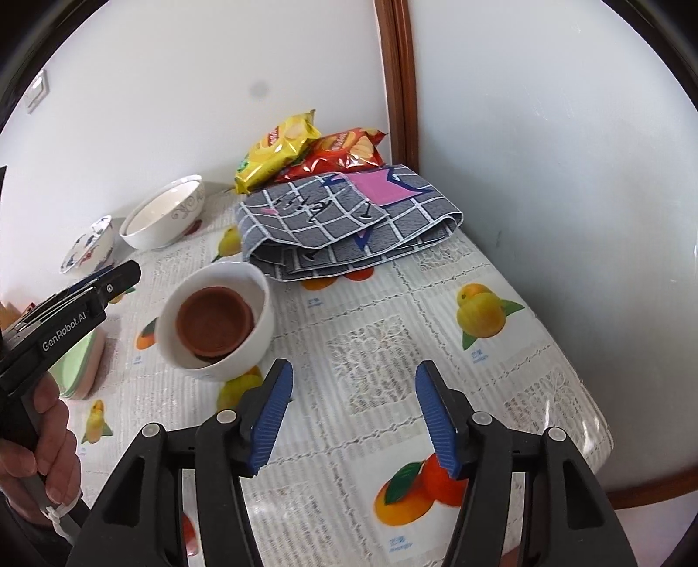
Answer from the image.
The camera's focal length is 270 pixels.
**Question:** is point (293, 462) further away than 140mm from cam
Return a boolean.
**Answer:** true

**Question:** Guess how far point (448, 520) is from the lens. No need to be exact.
**Answer:** Depth: 137mm.

**Question:** In terms of depth, which comes first from the camera: point (400, 510) or point (371, 321)?
**Answer:** point (400, 510)

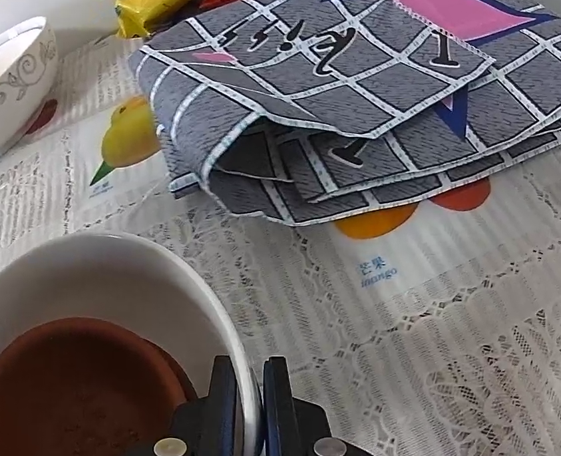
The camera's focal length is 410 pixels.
**Question:** is point (545, 428) further away than 83mm from cam
Return a boolean.
**Answer:** true

**Question:** Guess how far point (477, 431) is from the lens. No need to be exact.
**Answer:** Depth: 125mm.

**Question:** In terms of depth, which comes first from the camera: point (511, 449) or point (275, 395)?
**Answer:** point (275, 395)

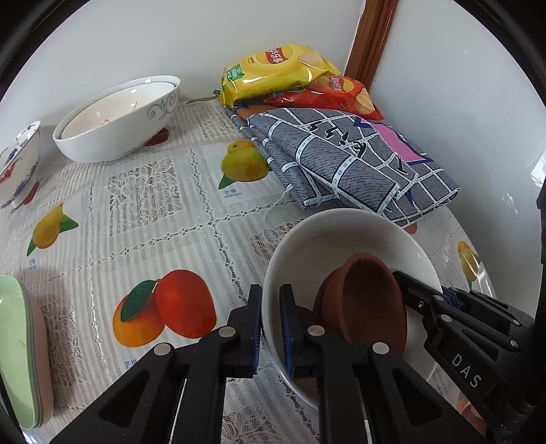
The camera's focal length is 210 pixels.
**Question:** is point (217, 261) further away than 230mm from cam
Return a boolean.
**Answer:** false

**Question:** Guess how far point (240, 348) is from the lens. No need to be exact.
**Answer:** Depth: 71mm.

**Question:** In terms of depth, which comes first from the camera: point (361, 274) or point (248, 215)?
**Answer:** point (361, 274)

